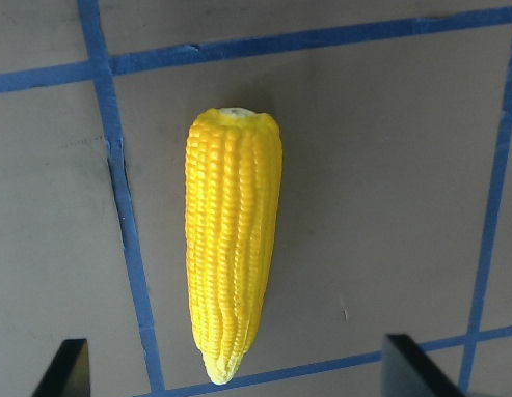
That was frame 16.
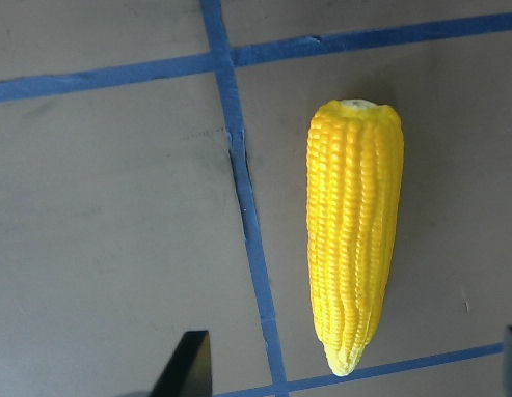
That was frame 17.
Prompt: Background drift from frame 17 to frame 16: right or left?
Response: Left

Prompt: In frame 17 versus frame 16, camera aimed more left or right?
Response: Left

